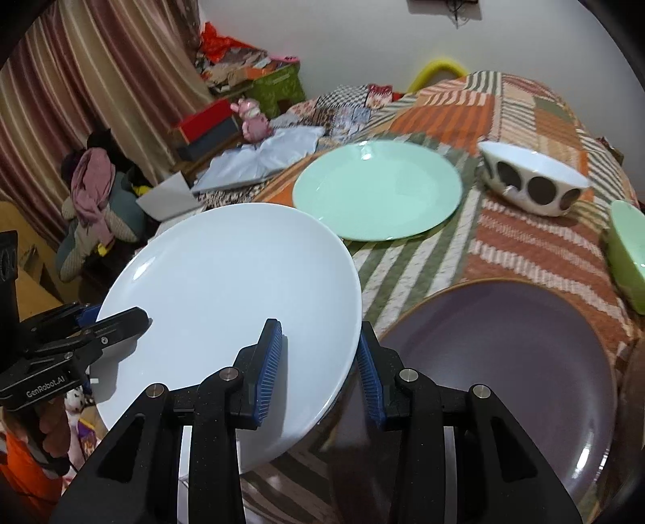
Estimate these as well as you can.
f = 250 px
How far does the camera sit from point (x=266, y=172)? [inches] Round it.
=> The depth is 25 inches.
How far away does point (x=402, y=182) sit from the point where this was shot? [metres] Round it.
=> 0.25 metres, roughly.
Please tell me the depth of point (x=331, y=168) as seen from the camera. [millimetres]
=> 297 millimetres, roughly.
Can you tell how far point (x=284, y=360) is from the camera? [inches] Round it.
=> That's 5 inches.
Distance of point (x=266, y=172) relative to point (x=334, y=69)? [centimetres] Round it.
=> Looks like 129 centimetres.
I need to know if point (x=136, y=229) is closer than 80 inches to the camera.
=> Yes
